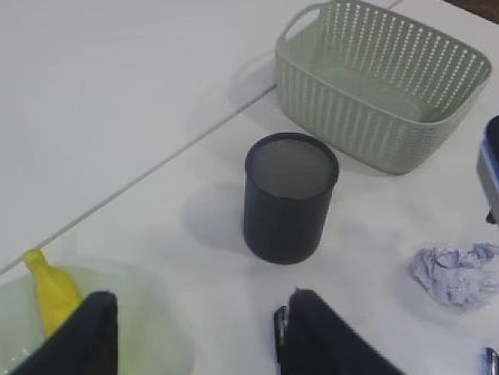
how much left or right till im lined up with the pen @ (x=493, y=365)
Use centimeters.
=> 25.0 right
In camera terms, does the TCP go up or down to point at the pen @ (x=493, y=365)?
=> down
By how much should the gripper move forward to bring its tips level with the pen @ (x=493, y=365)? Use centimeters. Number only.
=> 28.1
